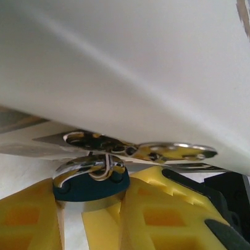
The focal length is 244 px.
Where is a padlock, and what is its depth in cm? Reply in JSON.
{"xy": [90, 185], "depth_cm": 7.7}
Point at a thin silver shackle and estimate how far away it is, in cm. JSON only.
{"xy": [92, 166], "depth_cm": 7.7}
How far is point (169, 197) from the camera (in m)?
0.076
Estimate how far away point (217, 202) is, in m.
0.119
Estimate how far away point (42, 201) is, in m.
0.073
